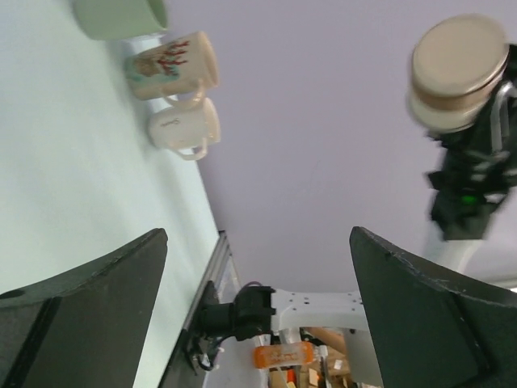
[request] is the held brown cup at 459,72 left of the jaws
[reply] no
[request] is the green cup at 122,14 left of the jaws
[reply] yes
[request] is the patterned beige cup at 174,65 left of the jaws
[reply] yes
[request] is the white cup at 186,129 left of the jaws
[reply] yes
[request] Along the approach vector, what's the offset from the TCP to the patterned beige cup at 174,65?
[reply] about 15.8 in
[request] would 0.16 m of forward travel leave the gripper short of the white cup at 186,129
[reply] yes
